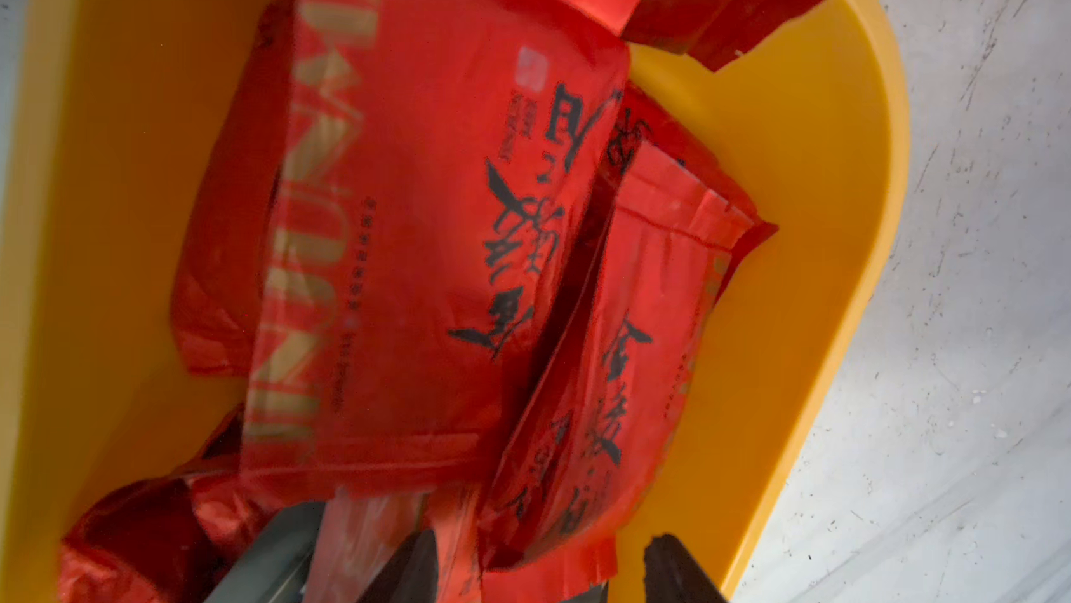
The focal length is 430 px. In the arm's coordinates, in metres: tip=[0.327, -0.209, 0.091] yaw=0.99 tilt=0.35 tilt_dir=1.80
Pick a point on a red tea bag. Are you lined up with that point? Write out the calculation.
Red tea bag: at (221, 269)
Where the gripper would land: (547, 558)
Offset right in the picture ≈ -0.064 m
Offset up in the picture ≈ 0.060 m
Picture right, in the arm's axes = (cos(yaw), sin(yaw)) = (cos(0.99), sin(0.99)) = (0.549, 0.836)
Picture up, in the arm's axes = (-sin(yaw), cos(yaw)) = (-0.836, 0.549)
Move = offset right · picture right + offset up · picture up = -0.064 · (0.549, 0.836) + 0.060 · (-0.836, 0.549) = (-0.085, -0.021) m
Target = tip + move = (0.327, -0.209) + (-0.085, -0.021) = (0.242, -0.230) m
Distance to move = √((-0.085)² + (-0.021)²) = 0.088 m
Lined up (within 0.02 m)? 0.088 ≥ 0.02, so no
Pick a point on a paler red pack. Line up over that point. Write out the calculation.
Paler red pack: at (458, 84)
Where the gripper would land: (547, 558)
Offset right in the picture ≈ -0.015 m
Offset up in the picture ≈ 0.088 m
Picture right, in the arm's axes = (cos(yaw), sin(yaw)) = (cos(0.99), sin(0.99)) = (0.549, 0.836)
Picture up, in the arm's axes = (-sin(yaw), cos(yaw)) = (-0.836, 0.549)
Move = offset right · picture right + offset up · picture up = -0.015 · (0.549, 0.836) + 0.088 · (-0.836, 0.549) = (-0.082, 0.036) m
Target = tip + move = (0.327, -0.209) + (-0.082, 0.036) = (0.245, -0.173) m
Distance to move = √((-0.082)² + 0.036²) = 0.090 m
Lined up before the move (within 0.02 m)? 0.090 ≥ 0.02, so no
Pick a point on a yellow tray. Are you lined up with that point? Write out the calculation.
Yellow tray: at (98, 412)
Where the gripper would land: (547, 558)
Offset right in the picture ≈ -0.087 m
Offset up in the picture ≈ 0.035 m
Picture right, in the arm's axes = (cos(yaw), sin(yaw)) = (cos(0.99), sin(0.99)) = (0.549, 0.836)
Picture up, in the arm's axes = (-sin(yaw), cos(yaw)) = (-0.836, 0.549)
Move = offset right · picture right + offset up · picture up = -0.087 · (0.549, 0.836) + 0.035 · (-0.836, 0.549) = (-0.077, -0.054) m
Target = tip + move = (0.327, -0.209) + (-0.077, -0.054) = (0.250, -0.263) m
Distance to move = √((-0.077)² + (-0.054)²) = 0.094 m
Lined up (within 0.02 m)? 0.094 ≥ 0.02, so no
